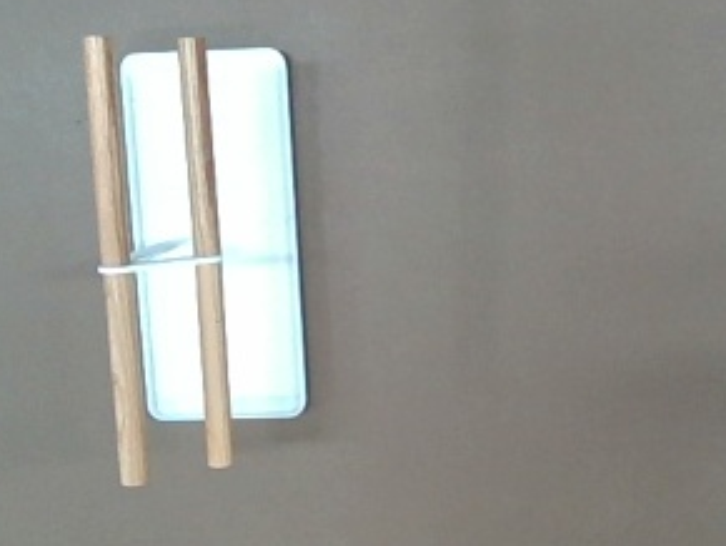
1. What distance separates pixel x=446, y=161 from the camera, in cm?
The depth is 62.9 centimetres.
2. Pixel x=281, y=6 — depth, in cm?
Roughly 63.2 centimetres.
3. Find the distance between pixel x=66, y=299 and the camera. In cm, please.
Roughly 67.5 centimetres.
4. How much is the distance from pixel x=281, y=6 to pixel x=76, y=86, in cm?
Straight line: 14.5 centimetres.
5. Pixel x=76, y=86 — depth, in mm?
656 millimetres from the camera.
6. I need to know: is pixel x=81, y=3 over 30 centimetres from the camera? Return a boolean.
True
